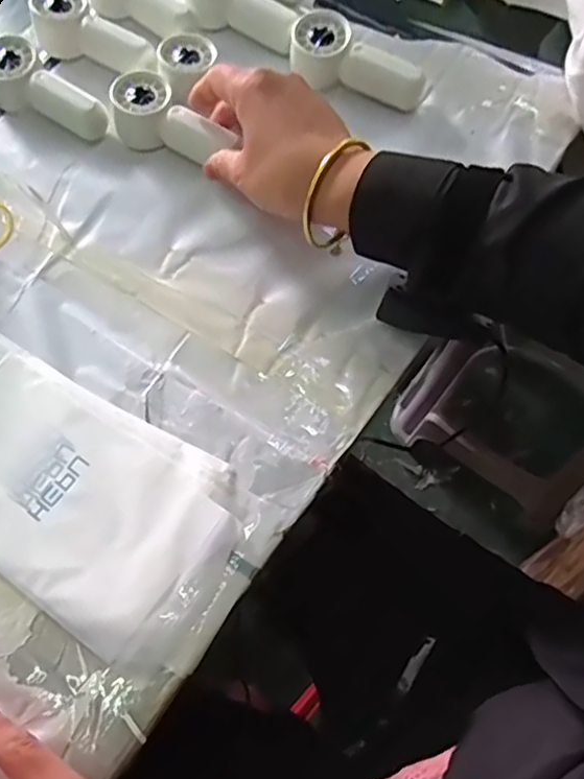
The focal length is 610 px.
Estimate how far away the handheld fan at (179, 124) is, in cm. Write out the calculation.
Edge pixels: (112, 82), (209, 158)
Real span: about 9.5 cm
Span in pixels = sqrt((209 - 112)^2 + (158 - 82)^2) = 123 px
Distance from the camera = focal length * real span / span in pixels = 610 * 9.5 / 123 = 47.1 cm
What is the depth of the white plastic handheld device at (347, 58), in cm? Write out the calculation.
Edge pixels: (291, 27), (414, 110)
Real span: about 11.8 cm
Span in pixels = sqrt((414 - 291)^2 + (110 - 27)^2) = 148 px
Distance from the camera = focal length * real span / span in pixels = 610 * 11.8 / 148 = 48.6 cm
